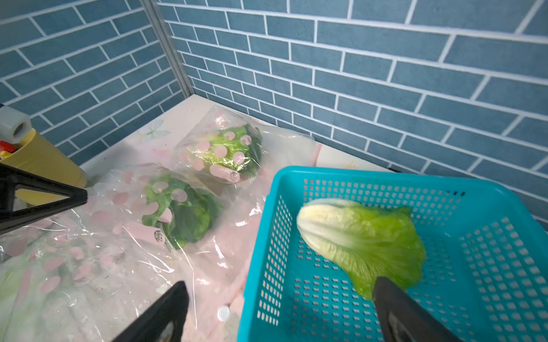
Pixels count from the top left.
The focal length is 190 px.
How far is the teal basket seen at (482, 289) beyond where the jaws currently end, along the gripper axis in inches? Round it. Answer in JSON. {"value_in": 5}
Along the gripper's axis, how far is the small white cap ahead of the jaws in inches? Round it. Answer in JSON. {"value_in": 5}
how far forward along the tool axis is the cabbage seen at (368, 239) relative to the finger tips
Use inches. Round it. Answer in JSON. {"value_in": 6}
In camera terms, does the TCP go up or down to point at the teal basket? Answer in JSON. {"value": "down"}
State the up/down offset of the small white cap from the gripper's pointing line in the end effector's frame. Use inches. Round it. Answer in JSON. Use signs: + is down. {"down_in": 9}
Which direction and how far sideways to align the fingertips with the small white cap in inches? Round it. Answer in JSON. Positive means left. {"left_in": 3}
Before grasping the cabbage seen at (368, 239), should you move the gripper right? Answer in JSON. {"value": true}
